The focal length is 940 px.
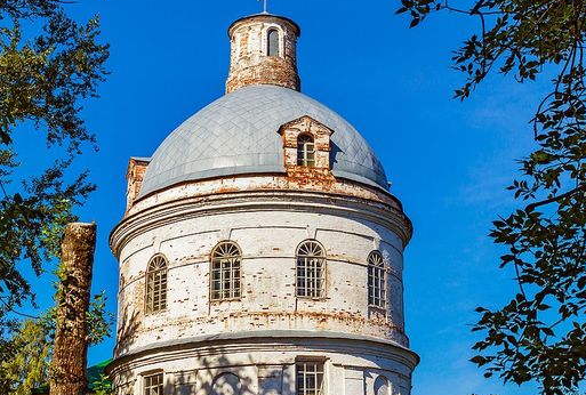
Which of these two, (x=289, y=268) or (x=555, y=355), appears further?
(x=289, y=268)

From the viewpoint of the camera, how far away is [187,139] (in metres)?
27.5

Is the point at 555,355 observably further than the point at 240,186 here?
No

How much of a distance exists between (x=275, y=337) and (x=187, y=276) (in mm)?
3057

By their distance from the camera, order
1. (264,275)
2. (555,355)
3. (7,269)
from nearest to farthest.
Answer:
1. (555,355)
2. (7,269)
3. (264,275)

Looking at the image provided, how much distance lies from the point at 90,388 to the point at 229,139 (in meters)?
9.16

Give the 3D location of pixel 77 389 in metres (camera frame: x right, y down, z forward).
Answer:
(-3.27, 2.91, 14.30)

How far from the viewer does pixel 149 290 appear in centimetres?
2625

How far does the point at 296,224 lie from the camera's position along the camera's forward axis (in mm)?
25249

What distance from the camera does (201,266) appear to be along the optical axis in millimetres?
25245

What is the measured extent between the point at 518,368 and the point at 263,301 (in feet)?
56.3

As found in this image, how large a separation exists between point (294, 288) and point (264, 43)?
31.3 ft

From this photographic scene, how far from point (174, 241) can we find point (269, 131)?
13.4 ft

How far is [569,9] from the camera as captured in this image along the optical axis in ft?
27.4

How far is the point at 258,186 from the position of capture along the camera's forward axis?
25.4m

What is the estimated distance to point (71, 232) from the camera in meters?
15.0

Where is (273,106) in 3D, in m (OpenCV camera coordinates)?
(-0.57, -2.67, 27.65)

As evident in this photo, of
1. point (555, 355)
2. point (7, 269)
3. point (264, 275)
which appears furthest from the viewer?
point (264, 275)

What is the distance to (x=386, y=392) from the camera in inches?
990

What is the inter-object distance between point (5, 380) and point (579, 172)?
16.6 m

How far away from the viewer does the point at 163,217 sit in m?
26.2

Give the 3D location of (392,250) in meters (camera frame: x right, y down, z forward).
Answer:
(2.81, 1.50, 26.74)

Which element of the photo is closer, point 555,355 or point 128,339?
point 555,355
